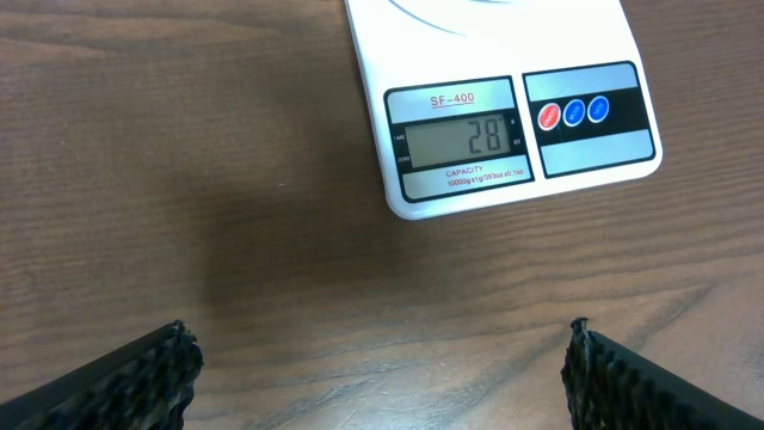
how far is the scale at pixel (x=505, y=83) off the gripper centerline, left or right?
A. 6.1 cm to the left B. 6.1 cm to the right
B
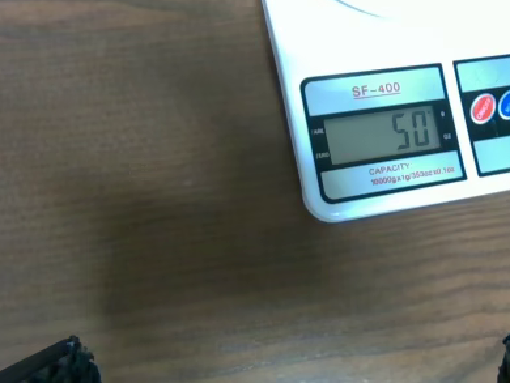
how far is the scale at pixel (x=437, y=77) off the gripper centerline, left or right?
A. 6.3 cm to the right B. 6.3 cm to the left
A
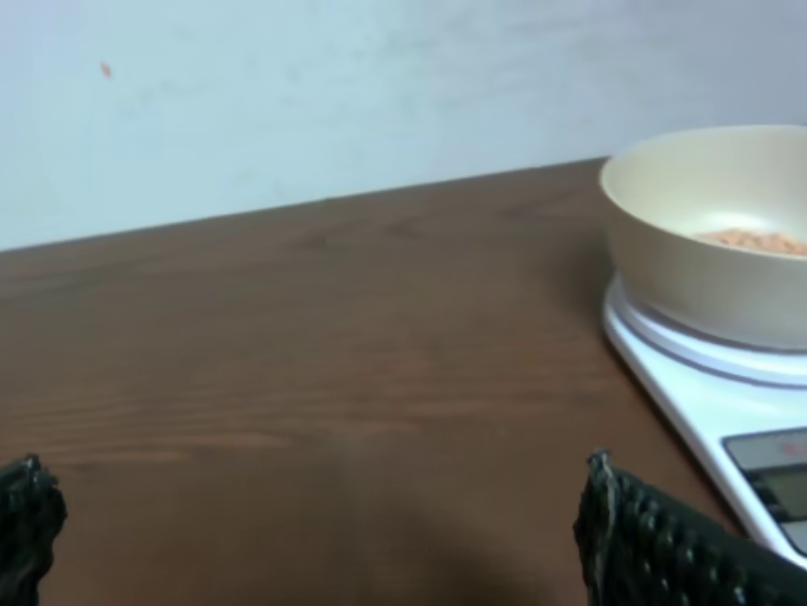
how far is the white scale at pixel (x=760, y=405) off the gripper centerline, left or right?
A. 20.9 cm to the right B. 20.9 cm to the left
A
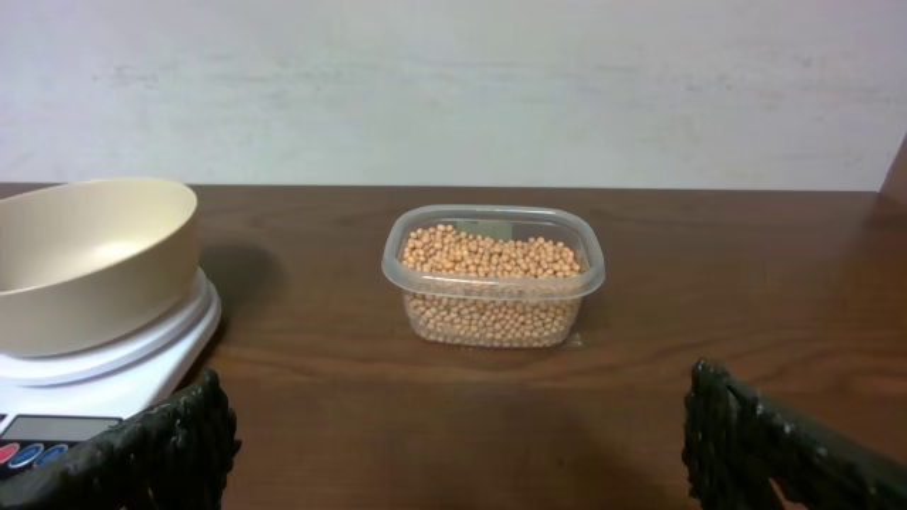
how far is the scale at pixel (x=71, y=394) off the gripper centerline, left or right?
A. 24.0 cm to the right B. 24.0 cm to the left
B
